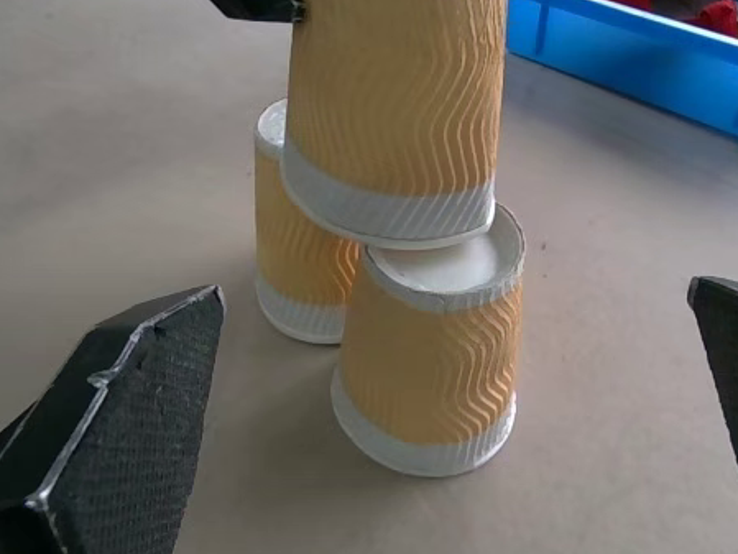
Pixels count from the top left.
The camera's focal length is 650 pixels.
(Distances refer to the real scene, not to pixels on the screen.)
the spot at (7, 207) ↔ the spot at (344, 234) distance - 9 in
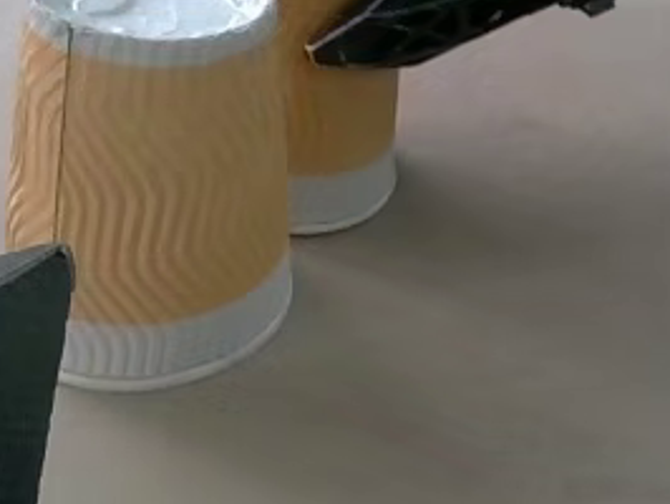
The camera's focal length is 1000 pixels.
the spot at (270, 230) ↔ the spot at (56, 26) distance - 3 in
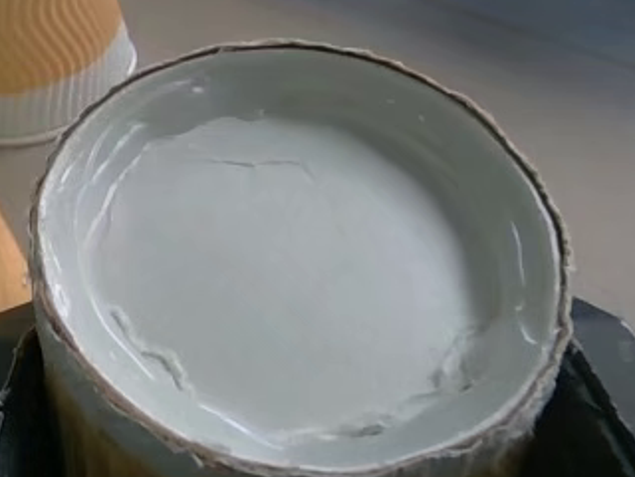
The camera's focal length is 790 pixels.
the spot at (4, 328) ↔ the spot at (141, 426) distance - 1 in
